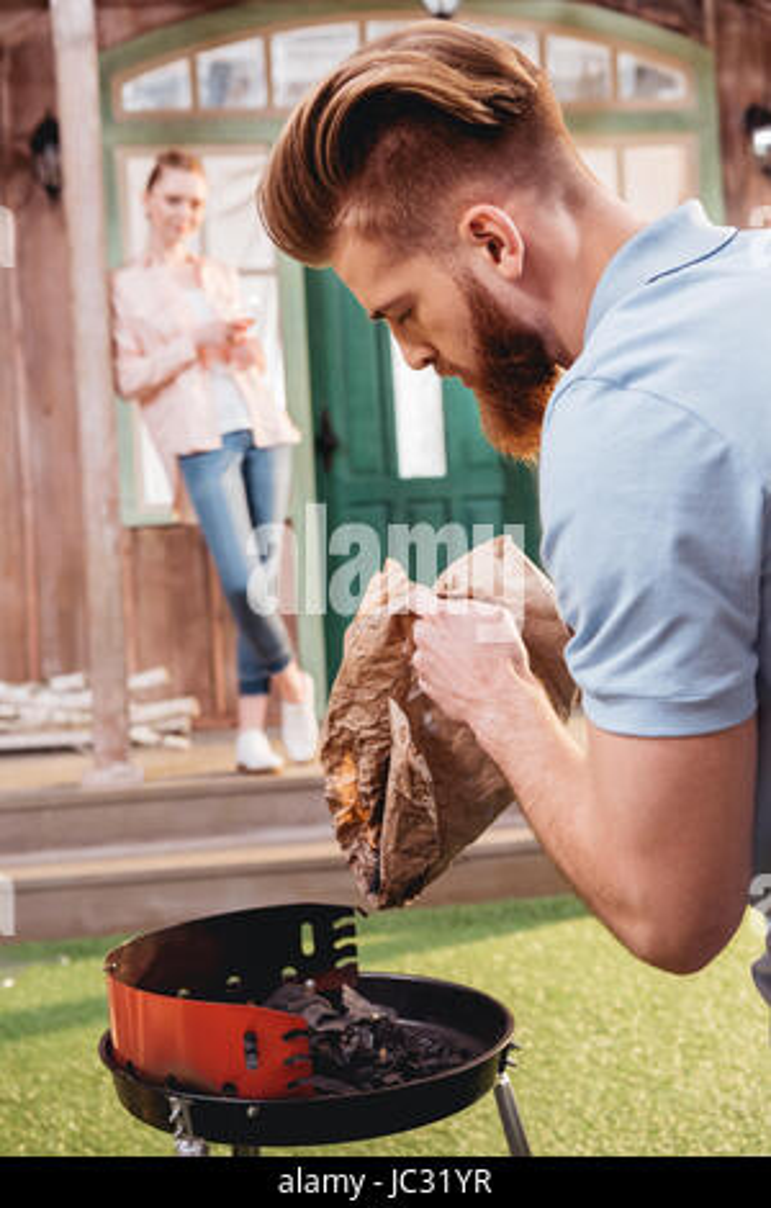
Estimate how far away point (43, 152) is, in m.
5.262
